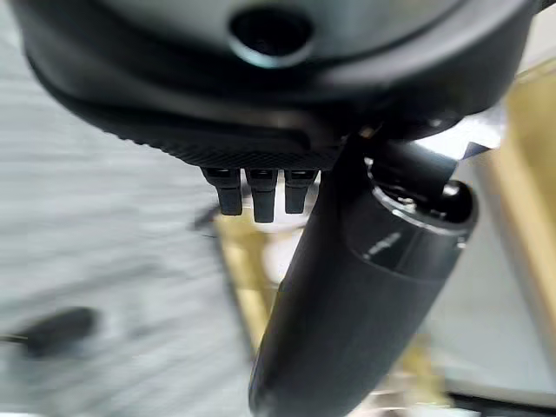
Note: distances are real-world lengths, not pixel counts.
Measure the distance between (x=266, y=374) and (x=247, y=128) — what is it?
7.9 cm

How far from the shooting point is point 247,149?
0.068m

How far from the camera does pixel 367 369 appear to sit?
0.238ft

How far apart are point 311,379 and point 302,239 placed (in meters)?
0.042

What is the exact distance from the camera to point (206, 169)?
0.110 m

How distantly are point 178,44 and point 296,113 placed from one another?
0.023 metres

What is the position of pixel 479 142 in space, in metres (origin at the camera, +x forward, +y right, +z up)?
(0.056, 0.040, 0.016)

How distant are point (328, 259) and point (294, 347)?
0.032 m

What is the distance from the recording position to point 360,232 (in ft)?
0.185

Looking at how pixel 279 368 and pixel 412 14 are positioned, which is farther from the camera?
pixel 279 368

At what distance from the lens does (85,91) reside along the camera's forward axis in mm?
49

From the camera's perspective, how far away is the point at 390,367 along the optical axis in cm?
7.5

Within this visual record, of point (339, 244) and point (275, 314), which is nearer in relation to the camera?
point (339, 244)

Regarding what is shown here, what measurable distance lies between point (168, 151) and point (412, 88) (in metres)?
0.060

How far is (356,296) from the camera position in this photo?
0.203 feet

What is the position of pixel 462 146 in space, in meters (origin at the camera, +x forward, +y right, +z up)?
(0.055, 0.036, 0.015)

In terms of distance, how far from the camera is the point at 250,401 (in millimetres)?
107

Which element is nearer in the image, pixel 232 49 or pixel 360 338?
pixel 232 49

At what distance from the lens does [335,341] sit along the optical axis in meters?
0.070

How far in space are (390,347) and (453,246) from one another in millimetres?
32

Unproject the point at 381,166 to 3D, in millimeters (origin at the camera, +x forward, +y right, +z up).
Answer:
(58, 20, 12)
